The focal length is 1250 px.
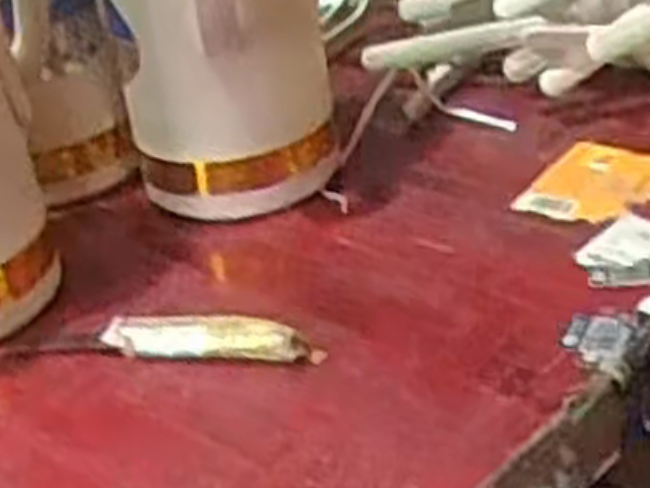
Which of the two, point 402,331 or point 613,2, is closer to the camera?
point 402,331

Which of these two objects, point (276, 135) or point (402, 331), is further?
point (276, 135)

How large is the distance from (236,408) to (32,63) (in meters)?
0.315

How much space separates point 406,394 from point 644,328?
13.1cm

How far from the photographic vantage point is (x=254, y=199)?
0.803m

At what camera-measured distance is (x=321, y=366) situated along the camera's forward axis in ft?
2.175

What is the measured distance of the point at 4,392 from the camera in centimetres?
68.9

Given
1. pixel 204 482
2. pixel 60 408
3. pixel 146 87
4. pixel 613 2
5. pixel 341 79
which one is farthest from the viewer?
pixel 341 79

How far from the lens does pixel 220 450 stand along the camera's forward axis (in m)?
0.621

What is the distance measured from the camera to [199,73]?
0.749 m

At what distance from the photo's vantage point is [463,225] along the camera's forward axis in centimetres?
75.8

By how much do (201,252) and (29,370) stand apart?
13.5cm

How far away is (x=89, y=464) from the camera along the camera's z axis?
625 millimetres

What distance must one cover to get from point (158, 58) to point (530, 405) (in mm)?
309

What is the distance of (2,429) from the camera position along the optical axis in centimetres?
65.5

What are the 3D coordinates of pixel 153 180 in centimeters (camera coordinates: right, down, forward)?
(-11.1, -4.2, 82.7)

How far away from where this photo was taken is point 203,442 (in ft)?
2.059

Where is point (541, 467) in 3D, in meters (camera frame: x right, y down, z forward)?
(0.105, 0.108, 0.608)

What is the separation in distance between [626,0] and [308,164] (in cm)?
25.4

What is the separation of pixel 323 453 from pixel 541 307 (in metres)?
0.156

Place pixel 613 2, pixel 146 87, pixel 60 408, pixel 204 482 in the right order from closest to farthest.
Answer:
pixel 204 482 < pixel 60 408 < pixel 146 87 < pixel 613 2

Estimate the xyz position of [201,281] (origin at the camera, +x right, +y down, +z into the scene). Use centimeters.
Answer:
(-7.3, 2.2, 75.8)

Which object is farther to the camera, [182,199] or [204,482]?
[182,199]
